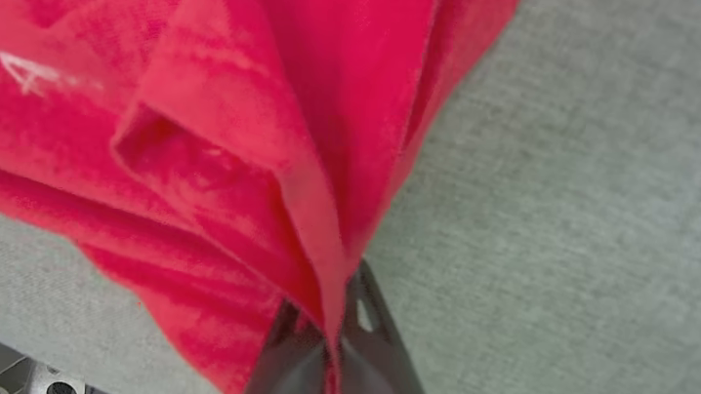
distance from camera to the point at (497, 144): 4.0 in
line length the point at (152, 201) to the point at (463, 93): 2.9 in
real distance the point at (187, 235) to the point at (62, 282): 2.1 in
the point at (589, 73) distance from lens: 3.7 in
